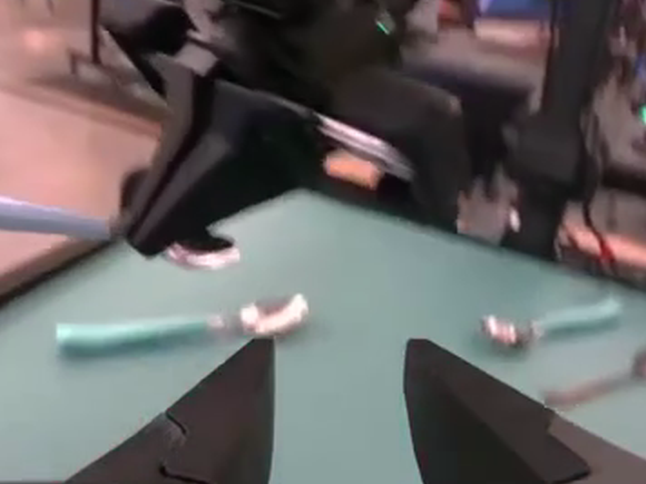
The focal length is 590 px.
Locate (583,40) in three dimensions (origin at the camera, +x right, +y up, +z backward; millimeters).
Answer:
(234, 181, -547)

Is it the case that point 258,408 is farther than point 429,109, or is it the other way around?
point 429,109

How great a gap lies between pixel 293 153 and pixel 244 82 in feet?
0.128

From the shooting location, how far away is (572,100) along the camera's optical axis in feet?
1.902

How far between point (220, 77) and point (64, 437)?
0.234 metres

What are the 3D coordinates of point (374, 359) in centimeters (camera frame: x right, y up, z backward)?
(4.0, -9.3, -46.3)

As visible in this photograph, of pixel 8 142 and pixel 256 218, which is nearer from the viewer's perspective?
pixel 256 218

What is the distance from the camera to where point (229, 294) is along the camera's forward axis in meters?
0.508

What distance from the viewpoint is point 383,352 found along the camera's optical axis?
473 mm

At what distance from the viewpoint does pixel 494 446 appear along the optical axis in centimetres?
7.0

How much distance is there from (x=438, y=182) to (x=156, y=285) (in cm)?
35.2

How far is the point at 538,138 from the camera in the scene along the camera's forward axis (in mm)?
616

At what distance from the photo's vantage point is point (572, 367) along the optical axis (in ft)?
1.655

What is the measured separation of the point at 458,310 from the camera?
0.552 meters

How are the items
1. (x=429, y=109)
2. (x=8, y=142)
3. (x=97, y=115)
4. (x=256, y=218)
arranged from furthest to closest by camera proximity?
(x=97, y=115), (x=8, y=142), (x=256, y=218), (x=429, y=109)

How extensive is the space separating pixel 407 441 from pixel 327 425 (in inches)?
2.13

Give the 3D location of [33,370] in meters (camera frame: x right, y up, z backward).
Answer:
(-0.194, -0.086, -0.379)

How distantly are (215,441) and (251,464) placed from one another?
1.3 cm

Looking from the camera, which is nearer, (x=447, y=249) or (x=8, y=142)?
(x=447, y=249)

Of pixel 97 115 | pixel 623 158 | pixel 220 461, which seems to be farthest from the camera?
pixel 97 115

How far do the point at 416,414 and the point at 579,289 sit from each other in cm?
59.3

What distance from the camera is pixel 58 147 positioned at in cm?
300.2

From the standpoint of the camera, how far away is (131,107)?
3817mm
